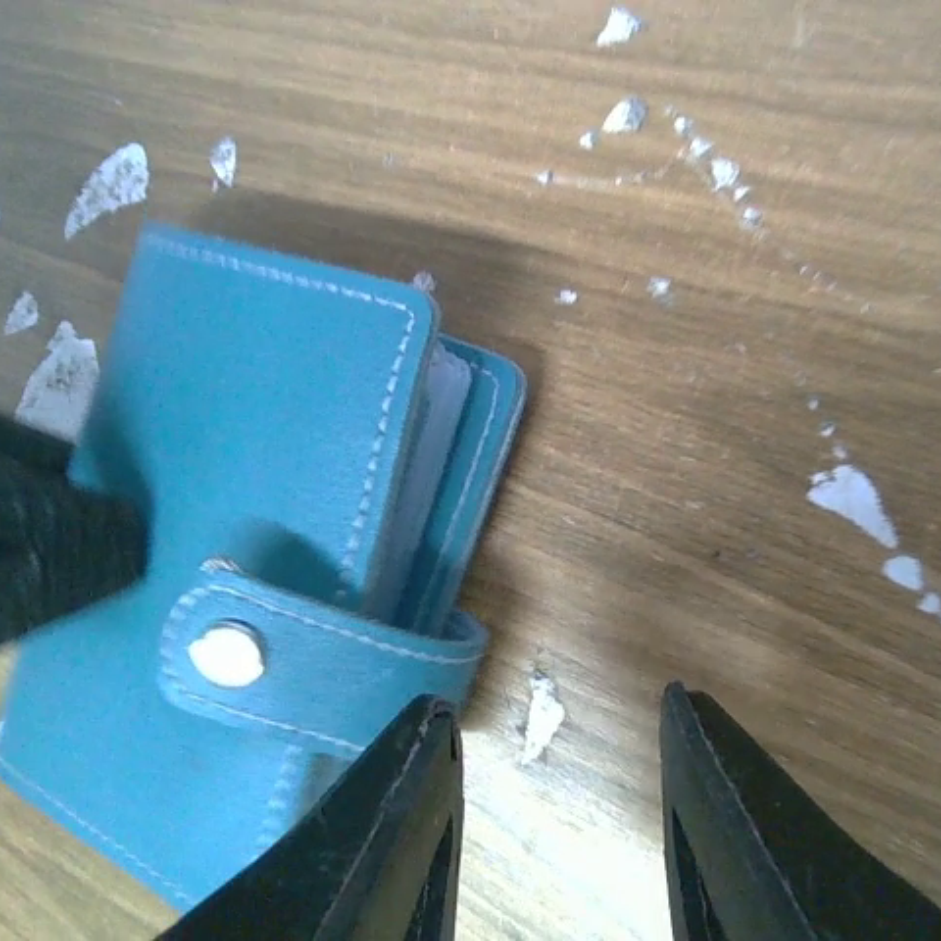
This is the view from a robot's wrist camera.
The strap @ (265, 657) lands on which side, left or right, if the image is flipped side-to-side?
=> Right.
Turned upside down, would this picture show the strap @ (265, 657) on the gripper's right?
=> Yes.
